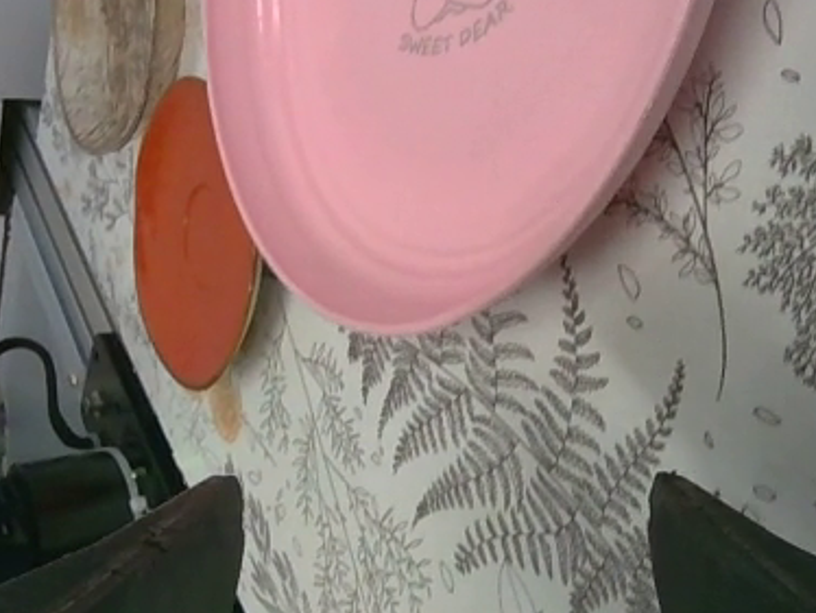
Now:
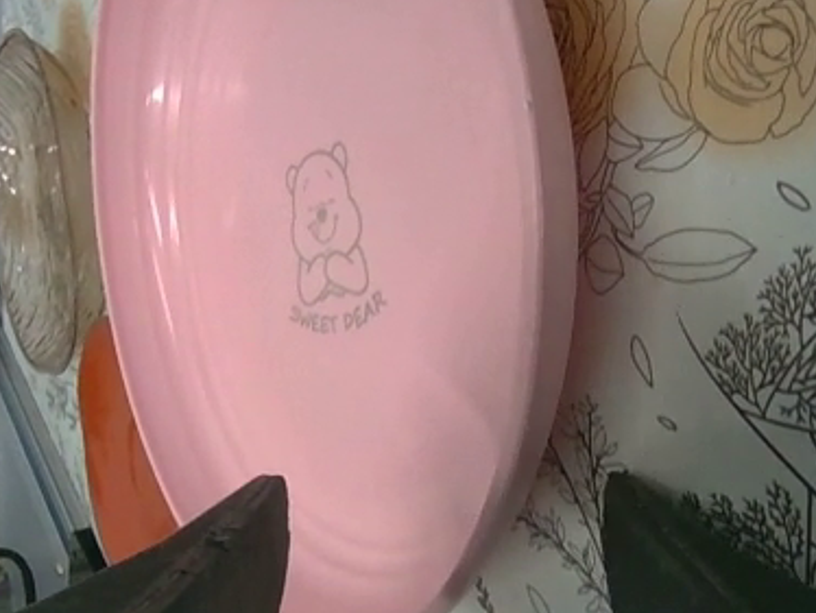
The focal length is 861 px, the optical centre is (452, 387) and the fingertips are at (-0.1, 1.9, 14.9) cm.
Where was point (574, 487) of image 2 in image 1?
[684, 158]
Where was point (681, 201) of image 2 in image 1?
out of view
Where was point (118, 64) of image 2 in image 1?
out of view
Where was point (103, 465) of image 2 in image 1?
[151, 242]
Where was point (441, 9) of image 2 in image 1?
out of view
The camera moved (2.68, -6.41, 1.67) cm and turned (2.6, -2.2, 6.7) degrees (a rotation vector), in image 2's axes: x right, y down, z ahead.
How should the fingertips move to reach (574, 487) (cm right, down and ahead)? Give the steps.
Same point in image 1: (684, 158)
Lens distortion: small
Corrected for the turn = (684, 158) rotated by (-2.6, 2.2, -6.7) degrees = (691, 170)
Disparity in y = 170 − 487 = -317 px
Pixels from centre = 170 − 387 = -217 px
Depth = (focal length × move down − pixels from centre × move ahead) ÷ disparity = (861 × (-6.41) − (-217) × 1.67) ÷ (-317) = (-5519.01 − (-362.39)) ÷ (-317) = -5156.62 ÷ (-317) = 16.3 cm
Right of the camera = (x − centre x) × depth ÷ focal length = (574 − 452) × 16.3 ÷ 861 = 2.3 cm
Down from the camera = (y − centre y) × depth ÷ focal length = (487 − 387) × 16.3 ÷ 861 = 1.9 cm
Offset = (right, down, depth) − fingertips = (2.3, 1.9, 16.3) − (-0.1, 1.9, 14.9) = (2.4, 0.0, 1.4) cm
Between the fingers? maybe
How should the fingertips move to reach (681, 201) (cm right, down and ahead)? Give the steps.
Same point in image 1: out of view, so can't triangulate
Depth ≈ 13.3 cm
Right of the camera = (x − centre x) × depth ÷ focal length = (681 − 452) × 13.3 ÷ 861 = 3.5 cm
Down from the camera = (y − centre y) × depth ÷ focal length = (201 − 387) × 13.3 ÷ 861 = -2.9 cm
Offset = (right, down, depth) − fingertips = (3.5, -2.9, 13.3) − (-0.1, 1.9, 14.9) = (3.6, -4.8, -1.6) cm
Between the fingers? no
